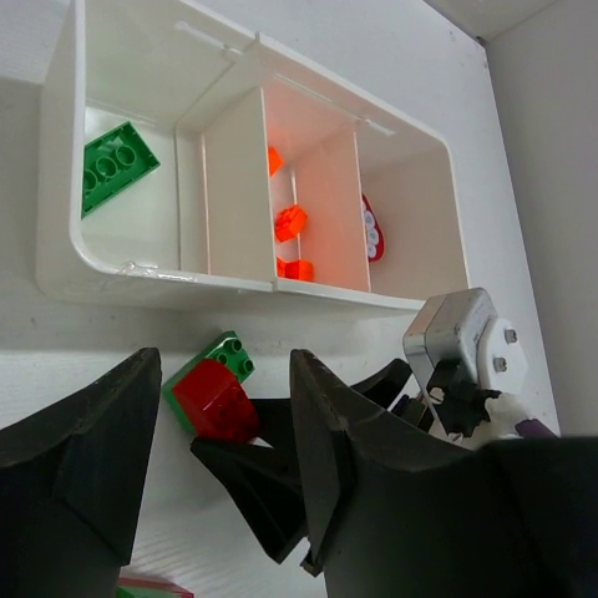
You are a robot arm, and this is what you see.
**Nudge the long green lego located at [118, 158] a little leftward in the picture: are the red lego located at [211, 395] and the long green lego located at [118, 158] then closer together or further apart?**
Further apart.

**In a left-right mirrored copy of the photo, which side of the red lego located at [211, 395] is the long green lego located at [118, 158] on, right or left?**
Right.

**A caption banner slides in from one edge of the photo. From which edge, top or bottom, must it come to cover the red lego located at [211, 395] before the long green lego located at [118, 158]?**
Bottom.

